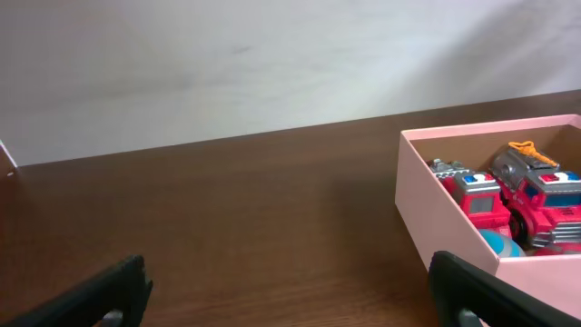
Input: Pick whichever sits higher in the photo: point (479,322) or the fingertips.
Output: The fingertips are higher in the photo.
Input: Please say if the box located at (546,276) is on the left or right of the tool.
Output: Right!
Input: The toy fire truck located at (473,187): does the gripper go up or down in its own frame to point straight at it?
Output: It's down.
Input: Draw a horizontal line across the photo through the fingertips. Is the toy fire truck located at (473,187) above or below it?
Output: The toy fire truck located at (473,187) appears above the fingertips in the photo.
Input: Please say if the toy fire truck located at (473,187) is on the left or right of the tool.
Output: Right!
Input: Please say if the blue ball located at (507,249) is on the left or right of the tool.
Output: Right!
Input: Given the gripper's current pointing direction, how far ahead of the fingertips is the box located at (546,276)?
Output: Approximately 5.6 cm.
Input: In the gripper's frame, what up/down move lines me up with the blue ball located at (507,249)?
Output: It's 10.8 cm down.
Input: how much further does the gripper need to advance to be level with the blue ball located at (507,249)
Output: I'd say 12.7 cm.
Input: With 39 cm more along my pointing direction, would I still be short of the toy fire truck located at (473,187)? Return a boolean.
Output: False
